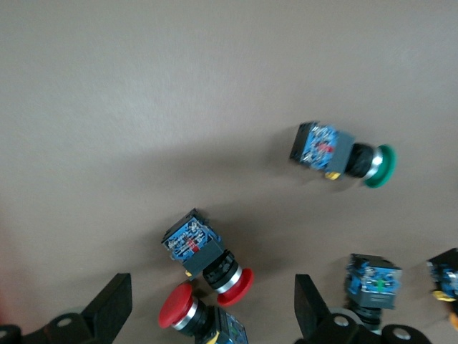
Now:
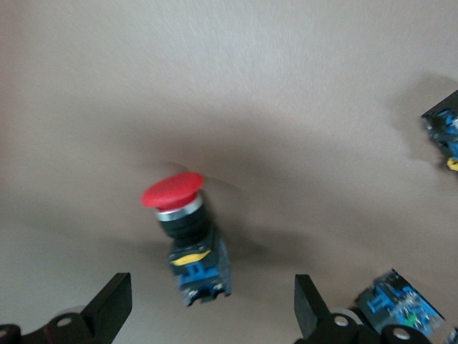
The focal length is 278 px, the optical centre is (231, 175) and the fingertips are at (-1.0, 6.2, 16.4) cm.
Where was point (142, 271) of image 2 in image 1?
out of view
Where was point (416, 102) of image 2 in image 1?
[279, 153]
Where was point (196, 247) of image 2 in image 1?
[209, 334]
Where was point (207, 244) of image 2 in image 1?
[216, 327]
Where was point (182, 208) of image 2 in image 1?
[186, 315]
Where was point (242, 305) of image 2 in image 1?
out of view
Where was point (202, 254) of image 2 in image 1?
[216, 336]
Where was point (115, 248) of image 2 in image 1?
out of view
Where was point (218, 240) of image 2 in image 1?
[224, 317]
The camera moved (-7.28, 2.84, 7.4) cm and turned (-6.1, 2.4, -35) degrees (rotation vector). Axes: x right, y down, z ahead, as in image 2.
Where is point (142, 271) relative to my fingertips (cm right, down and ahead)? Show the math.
Match in image 1: out of view, so can't triangulate
Depth by eye ≈ 20.6 cm
Right of the camera = (x - centre x) * depth / focal length = (142 - 231) * 20.6 / 278 = -6.6 cm
Down from the camera = (y - centre y) * depth / focal length = (271 - 175) * 20.6 / 278 = 7.1 cm
Offset = (right, down, depth) - fingertips = (-6.6, 7.1, 20.6) - (-1.0, 6.2, 16.4) = (-5.6, 0.9, 4.2) cm
Would closing now pinch that exact spot? no
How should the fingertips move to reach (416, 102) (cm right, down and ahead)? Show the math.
Match in image 1: (279, 153)
Lens distortion: small
With the camera's turn undone = (279, 153) rotated by (6.1, -2.4, 35) degrees = (281, 153)
Parallax in x = 281 - 416 = -135 px
Pixels from centre = 281 - 231 = 50 px
Depth = (focal length * move right - pixels from centre * move ahead) / parallax = (278 * (-7.28) - 50 * 7.4) / (-135) = (-2023.84 - 370) / (-135) = -2393.84 / (-135) = 17.7 cm
Right of the camera ≈ 12.0 cm
Down from the camera ≈ -4.7 cm
Offset = (right, down, depth) - fingertips = (12.0, -4.7, 17.7) - (-1.0, 6.2, 16.4) = (13.0, -10.9, 1.3) cm
Would closing now pinch that exact spot? no
